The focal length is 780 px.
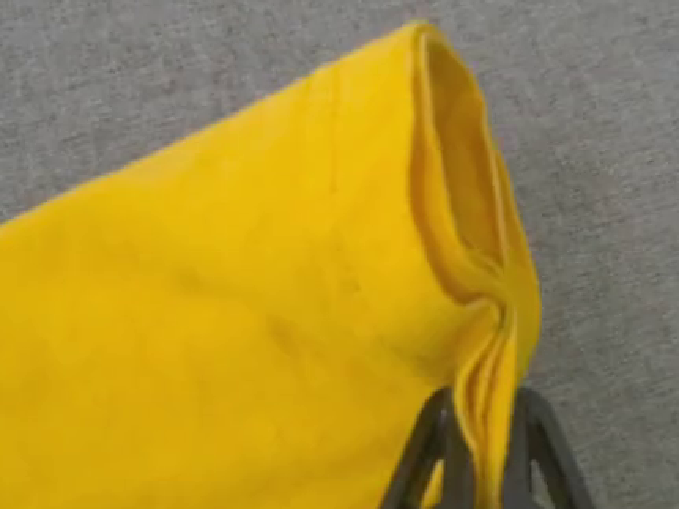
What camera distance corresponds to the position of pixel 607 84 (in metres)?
0.168

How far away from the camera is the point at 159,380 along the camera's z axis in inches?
5.54

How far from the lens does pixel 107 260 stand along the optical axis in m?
0.147

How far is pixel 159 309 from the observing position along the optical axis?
14.3 cm

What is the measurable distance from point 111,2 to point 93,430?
0.098 metres

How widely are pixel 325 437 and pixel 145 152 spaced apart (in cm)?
7.5

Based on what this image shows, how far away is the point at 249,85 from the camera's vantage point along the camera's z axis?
17.5cm

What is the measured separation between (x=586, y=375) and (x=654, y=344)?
0.015m

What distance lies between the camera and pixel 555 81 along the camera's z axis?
16.9 cm

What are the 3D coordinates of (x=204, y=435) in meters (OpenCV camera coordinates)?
(-0.023, 0.031, 0.137)

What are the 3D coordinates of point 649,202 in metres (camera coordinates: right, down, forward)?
(0.065, -0.011, 0.156)

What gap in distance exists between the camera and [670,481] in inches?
5.33

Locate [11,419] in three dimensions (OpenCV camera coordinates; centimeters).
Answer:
(-5.6, 2.9, 14.5)

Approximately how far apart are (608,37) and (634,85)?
1.4cm

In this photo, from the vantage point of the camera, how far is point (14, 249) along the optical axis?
0.503 ft

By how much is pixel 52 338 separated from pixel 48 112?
5.4 cm

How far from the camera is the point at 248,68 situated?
17.7 cm
